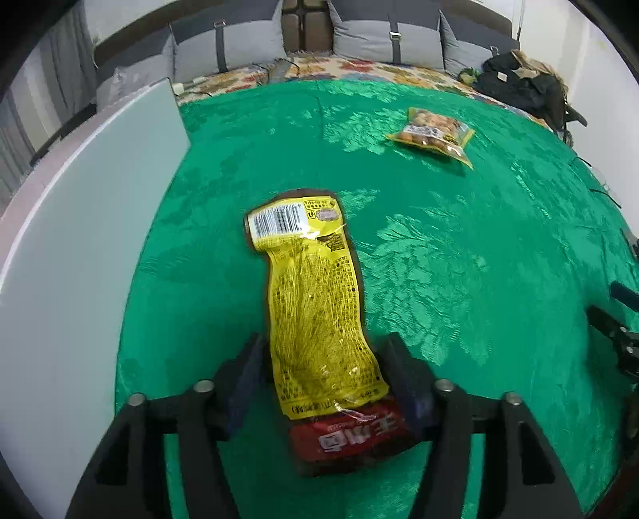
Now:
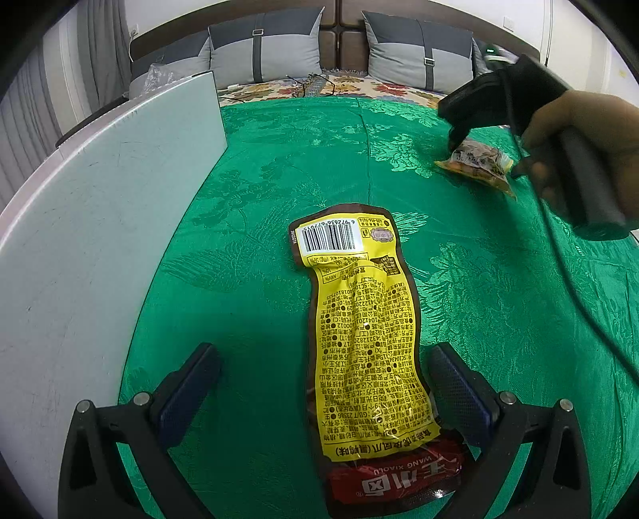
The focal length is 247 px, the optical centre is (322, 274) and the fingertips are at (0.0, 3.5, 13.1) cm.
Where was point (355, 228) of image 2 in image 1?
[301, 211]
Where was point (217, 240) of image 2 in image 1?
[184, 237]
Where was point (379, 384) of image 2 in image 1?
[325, 347]
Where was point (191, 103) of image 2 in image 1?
[150, 114]
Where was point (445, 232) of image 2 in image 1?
[394, 205]
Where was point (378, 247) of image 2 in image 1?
[324, 226]
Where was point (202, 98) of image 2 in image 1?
[161, 106]
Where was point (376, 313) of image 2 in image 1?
[320, 285]
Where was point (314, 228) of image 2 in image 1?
[264, 215]
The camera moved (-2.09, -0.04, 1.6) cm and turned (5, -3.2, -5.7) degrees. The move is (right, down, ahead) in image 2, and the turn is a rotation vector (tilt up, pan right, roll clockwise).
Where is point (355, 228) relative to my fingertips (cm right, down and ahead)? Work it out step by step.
Same point in image 1: (301, 211)
Lens distortion: small
Without the rotation = (301, 211) rotated by (-5, 3.2, 5.7) degrees = (320, 233)
Shift in x = 320 - 355 = -35 px
Pixels from centre = 320 - 322 = -2 px
Depth = (focal length · move right - pixels from centre · move ahead) / shift = (247 · (-2.09) - (-2) · 1.6) / (-35) = (-516.23 - (-3.2)) / (-35) = -513.03 / (-35) = 14.7 cm
Right of the camera = (x - centre x) · depth / focal length = (355 - 322) · 14.7 / 247 = 2.0 cm
Down from the camera = (y - centre y) · depth / focal length = (228 - 274) · 14.7 / 247 = -2.7 cm
From the fingertips = (right, down, depth) - fingertips = (2.0, -2.7, 14.7) - (0.0, 3.5, 13.1) = (2.0, -6.2, 1.6) cm
Between the fingers? no
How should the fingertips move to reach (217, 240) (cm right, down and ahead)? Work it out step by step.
Same point in image 1: (184, 237)
Lens distortion: too large to triangulate
Estimated depth ≈ 16.0 cm
Right of the camera ≈ -7.3 cm
Down from the camera ≈ -2.3 cm
From the fingertips = (right, down, depth) - fingertips = (-7.3, -2.3, 16.0) - (0.0, 3.5, 13.1) = (-7.3, -5.8, 2.9) cm
Between the fingers? no
